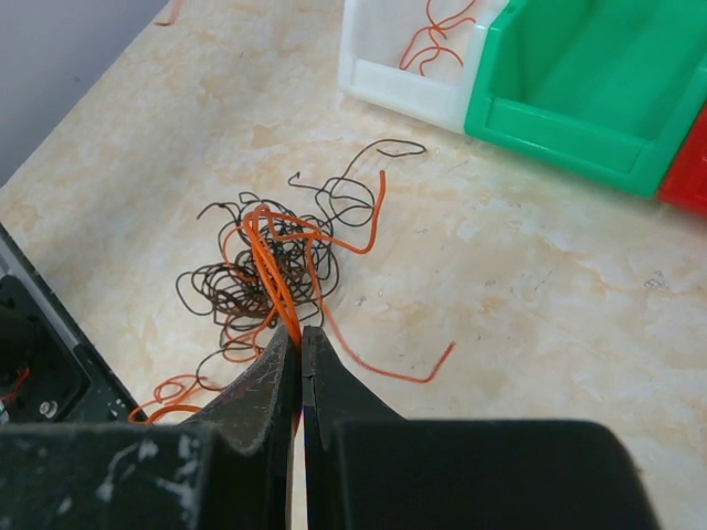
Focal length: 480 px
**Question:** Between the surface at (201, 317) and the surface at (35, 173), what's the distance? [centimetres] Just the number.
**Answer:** 36.3

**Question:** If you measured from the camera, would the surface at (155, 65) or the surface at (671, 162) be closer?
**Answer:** surface at (671, 162)

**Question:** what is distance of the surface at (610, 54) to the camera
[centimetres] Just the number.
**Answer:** 35.0

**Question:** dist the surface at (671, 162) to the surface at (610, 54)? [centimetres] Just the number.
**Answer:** 13.2

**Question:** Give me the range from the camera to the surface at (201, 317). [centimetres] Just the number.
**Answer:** 37.4

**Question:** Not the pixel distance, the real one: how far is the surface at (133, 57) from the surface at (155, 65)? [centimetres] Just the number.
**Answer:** 5.8

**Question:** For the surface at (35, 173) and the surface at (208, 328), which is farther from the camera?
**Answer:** surface at (35, 173)

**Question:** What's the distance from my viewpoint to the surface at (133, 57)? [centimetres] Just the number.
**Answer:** 59.7

